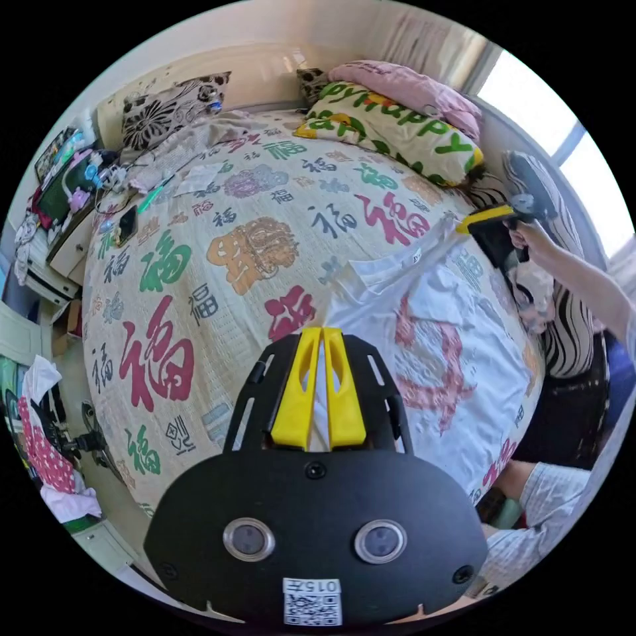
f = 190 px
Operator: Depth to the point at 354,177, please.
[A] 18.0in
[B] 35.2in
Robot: [A]
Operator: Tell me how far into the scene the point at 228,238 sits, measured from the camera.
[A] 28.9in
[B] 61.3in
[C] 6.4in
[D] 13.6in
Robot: [D]
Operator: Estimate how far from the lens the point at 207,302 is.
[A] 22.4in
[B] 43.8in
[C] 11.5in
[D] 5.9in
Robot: [C]
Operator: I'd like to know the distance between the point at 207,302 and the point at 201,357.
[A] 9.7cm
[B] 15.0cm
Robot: [A]
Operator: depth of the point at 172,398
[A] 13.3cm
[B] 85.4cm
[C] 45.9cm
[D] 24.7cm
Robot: [D]
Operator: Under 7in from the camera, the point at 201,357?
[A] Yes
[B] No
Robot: [B]
